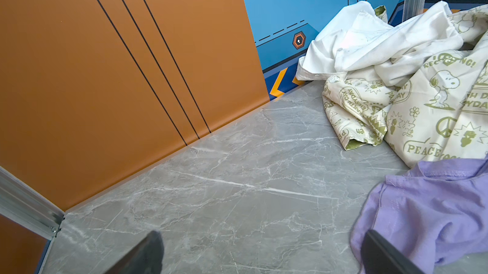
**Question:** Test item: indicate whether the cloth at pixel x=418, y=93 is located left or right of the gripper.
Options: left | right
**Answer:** right

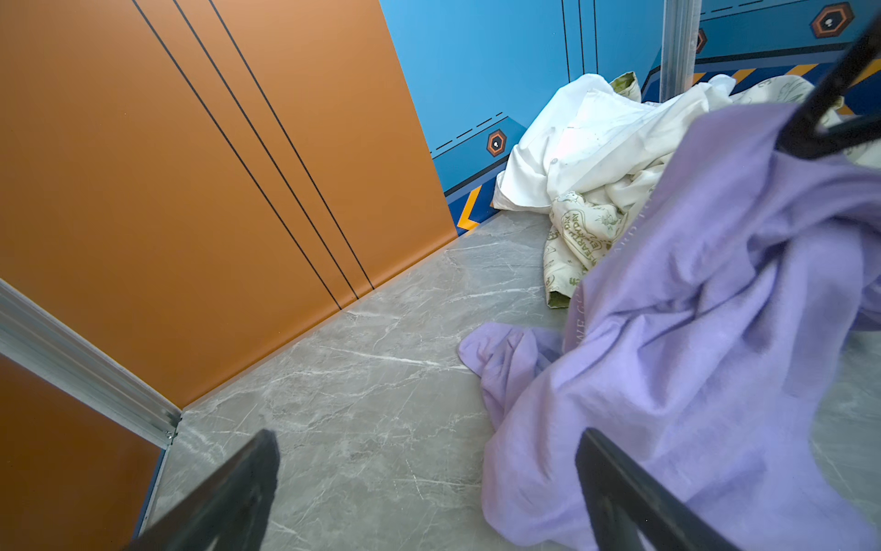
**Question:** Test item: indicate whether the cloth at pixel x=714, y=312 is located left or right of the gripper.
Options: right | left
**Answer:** right

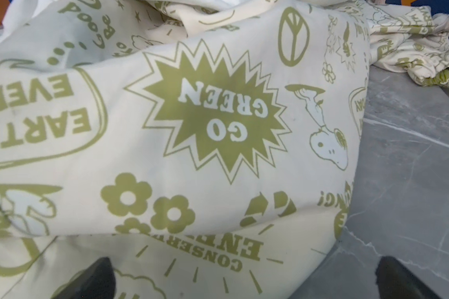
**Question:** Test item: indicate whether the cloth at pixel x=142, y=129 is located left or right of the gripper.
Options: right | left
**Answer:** left

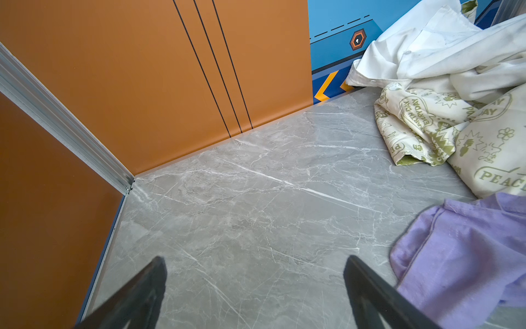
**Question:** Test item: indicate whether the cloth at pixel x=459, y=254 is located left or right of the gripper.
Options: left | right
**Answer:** right

